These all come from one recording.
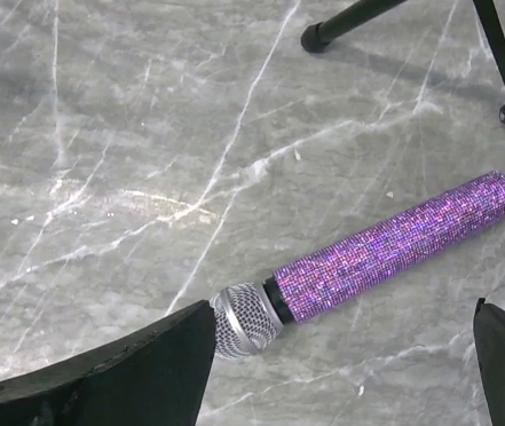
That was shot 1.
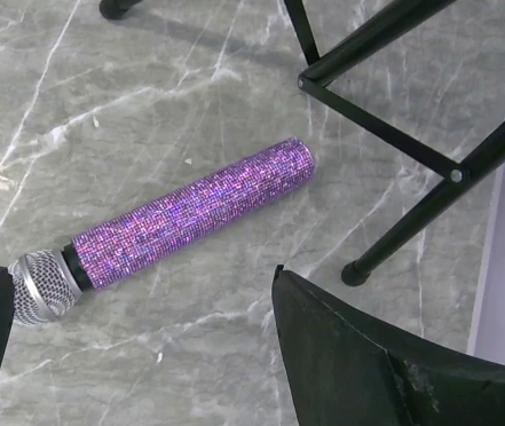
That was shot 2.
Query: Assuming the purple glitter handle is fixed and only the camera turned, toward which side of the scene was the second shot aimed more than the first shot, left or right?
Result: Right.
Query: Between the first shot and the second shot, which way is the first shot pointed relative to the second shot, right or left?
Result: Left.
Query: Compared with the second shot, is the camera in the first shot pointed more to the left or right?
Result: Left.
